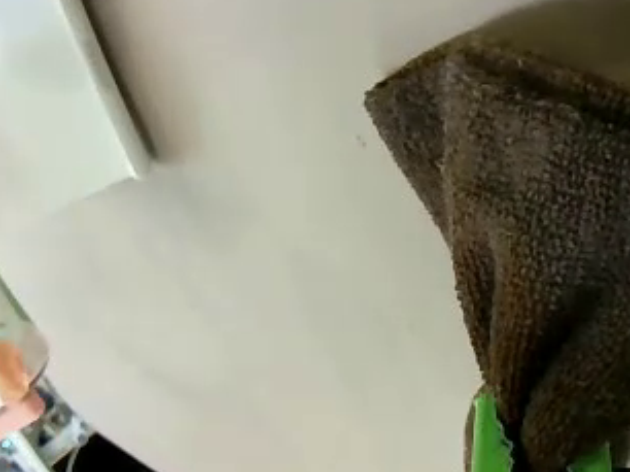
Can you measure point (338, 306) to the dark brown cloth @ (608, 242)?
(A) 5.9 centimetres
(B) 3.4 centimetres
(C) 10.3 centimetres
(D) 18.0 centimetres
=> D
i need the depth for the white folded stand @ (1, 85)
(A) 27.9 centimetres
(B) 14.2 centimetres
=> A
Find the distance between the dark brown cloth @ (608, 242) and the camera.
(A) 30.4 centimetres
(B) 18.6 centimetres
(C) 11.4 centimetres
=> C
